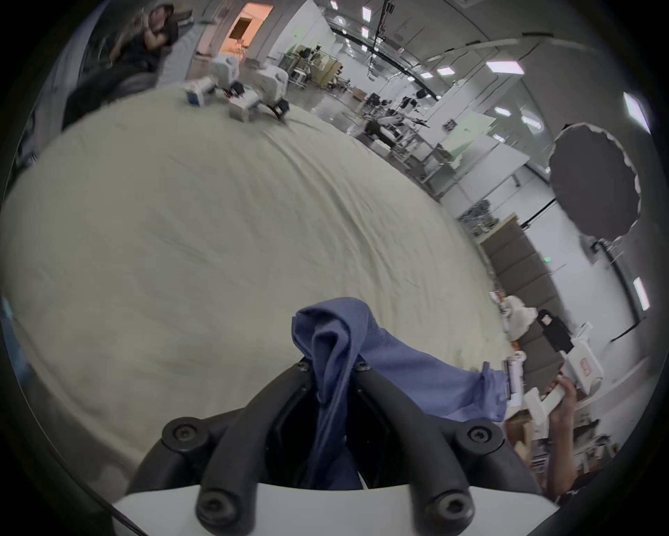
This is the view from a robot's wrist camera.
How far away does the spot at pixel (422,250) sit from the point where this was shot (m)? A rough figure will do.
The distance between the lens and the spot at pixel (422,250) is 0.53 metres.
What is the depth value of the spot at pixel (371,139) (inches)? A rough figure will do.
The camera sees the spot at pixel (371,139) at a depth of 131 inches.
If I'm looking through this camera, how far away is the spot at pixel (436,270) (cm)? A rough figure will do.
The camera is separated from the spot at pixel (436,270) by 51 centimetres.
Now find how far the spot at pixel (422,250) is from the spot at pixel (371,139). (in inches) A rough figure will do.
The direct distance between the spot at pixel (371,139) and the spot at pixel (422,250) works out to 149 inches.
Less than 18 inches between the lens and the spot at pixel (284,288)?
Yes
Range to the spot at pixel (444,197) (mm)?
The depth of the spot at pixel (444,197) is 3152 millimetres.
